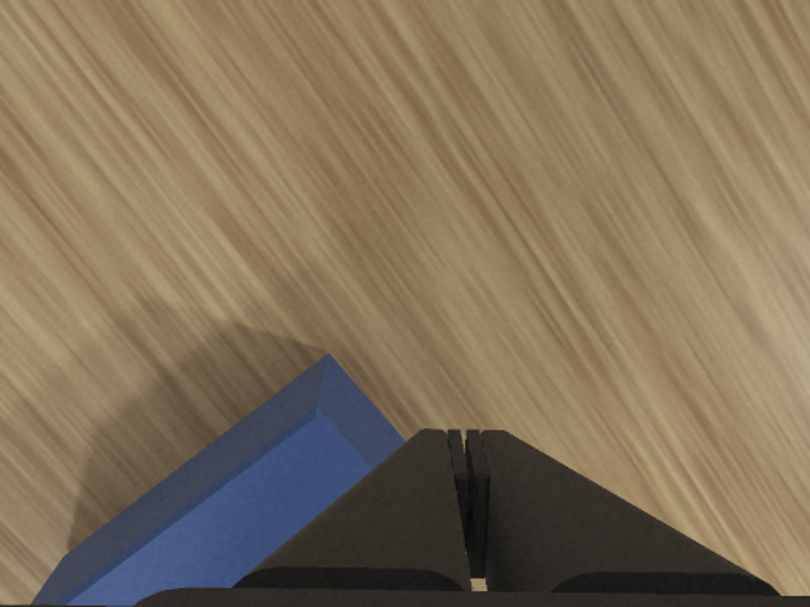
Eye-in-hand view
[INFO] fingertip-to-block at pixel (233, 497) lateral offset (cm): left: 5
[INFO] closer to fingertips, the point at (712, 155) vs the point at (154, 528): point at (154, 528)
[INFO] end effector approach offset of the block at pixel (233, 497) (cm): 5
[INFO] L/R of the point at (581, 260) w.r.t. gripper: right
